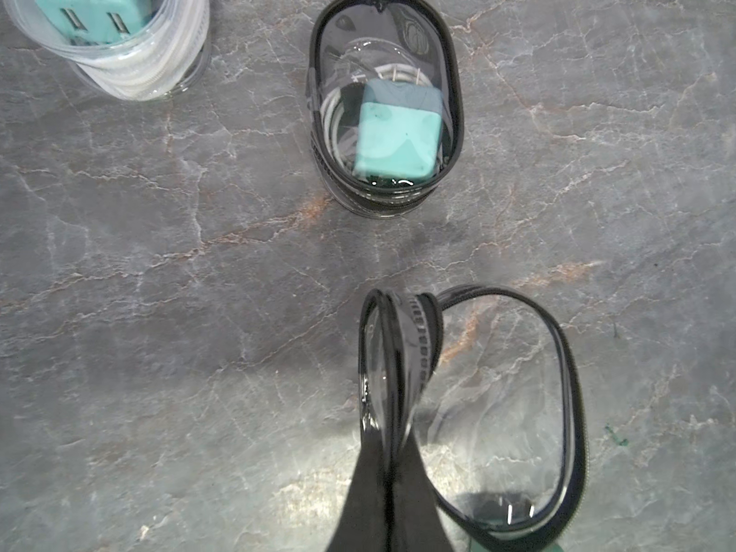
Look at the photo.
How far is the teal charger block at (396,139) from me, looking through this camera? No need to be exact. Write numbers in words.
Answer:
Fifteen centimetres.
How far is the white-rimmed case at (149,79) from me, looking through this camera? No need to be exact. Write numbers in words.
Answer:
Sixteen centimetres.
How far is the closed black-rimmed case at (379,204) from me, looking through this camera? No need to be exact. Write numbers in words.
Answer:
Sixteen centimetres.
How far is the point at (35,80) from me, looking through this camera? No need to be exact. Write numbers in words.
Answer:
Seventeen centimetres.
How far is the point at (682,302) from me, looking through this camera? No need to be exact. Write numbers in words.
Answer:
Twenty centimetres.
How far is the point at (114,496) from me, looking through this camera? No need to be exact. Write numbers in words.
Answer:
Sixteen centimetres.
